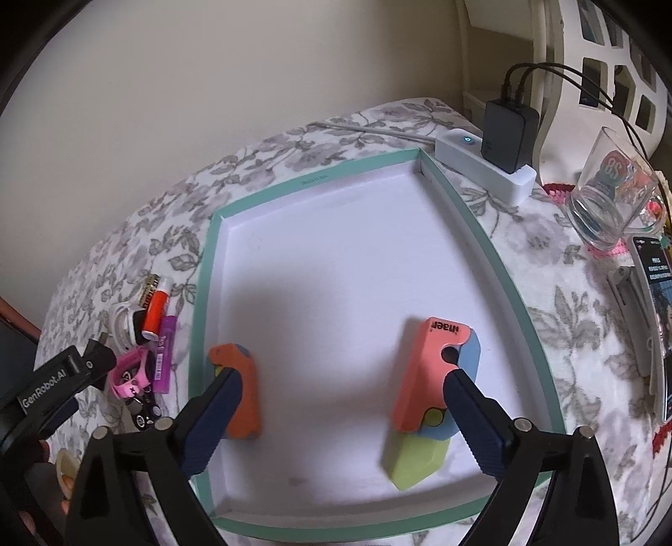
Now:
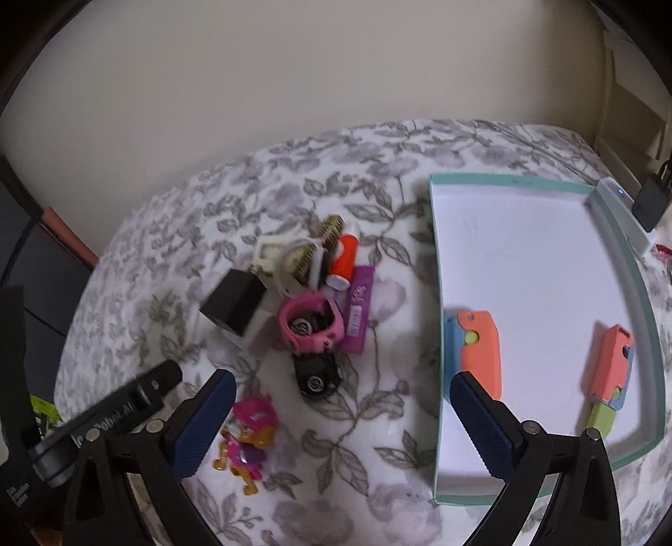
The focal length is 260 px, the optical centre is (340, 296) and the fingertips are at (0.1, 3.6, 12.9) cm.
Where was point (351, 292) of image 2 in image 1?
[159, 342]
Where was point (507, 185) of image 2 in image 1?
[300, 188]
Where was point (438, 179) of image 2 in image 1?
[228, 210]
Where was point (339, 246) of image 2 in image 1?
[150, 303]
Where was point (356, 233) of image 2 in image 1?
[167, 286]
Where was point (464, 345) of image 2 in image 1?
[212, 379]
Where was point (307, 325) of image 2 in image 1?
[128, 376]
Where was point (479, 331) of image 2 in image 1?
[223, 364]
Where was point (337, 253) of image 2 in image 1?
[148, 310]
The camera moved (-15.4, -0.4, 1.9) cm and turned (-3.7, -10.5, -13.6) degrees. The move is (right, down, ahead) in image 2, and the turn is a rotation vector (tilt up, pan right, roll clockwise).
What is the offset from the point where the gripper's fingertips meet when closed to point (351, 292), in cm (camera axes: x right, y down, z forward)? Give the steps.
Same point in image 1: (159, 342)
Lens distortion: too large to triangulate
Estimated depth ≈ 22.1 cm
Right of the camera = (x − centre x) × depth ÷ focal length = (351 − 340) × 22.1 ÷ 260 = 0.9 cm
Down from the camera = (y − centre y) × depth ÷ focal length = (292 − 296) × 22.1 ÷ 260 = -0.3 cm
From the fingertips = (right, down, depth) − fingertips = (0.9, -0.3, 22.1) − (0.1, 3.6, 12.9) = (0.8, -3.9, 9.2) cm
Between the fingers? no
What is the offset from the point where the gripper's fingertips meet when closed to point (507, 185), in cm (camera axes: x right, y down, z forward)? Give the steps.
Same point in image 1: (300, 188)
Lens distortion: too large to triangulate
Estimated depth ≈ 22.2 cm
Right of the camera ≈ 18.3 cm
Down from the camera ≈ -12.2 cm
From the fingertips = (right, down, depth) − fingertips = (18.3, -12.2, 22.2) − (0.1, 3.6, 12.9) = (18.2, -15.8, 9.3) cm
Between the fingers? no
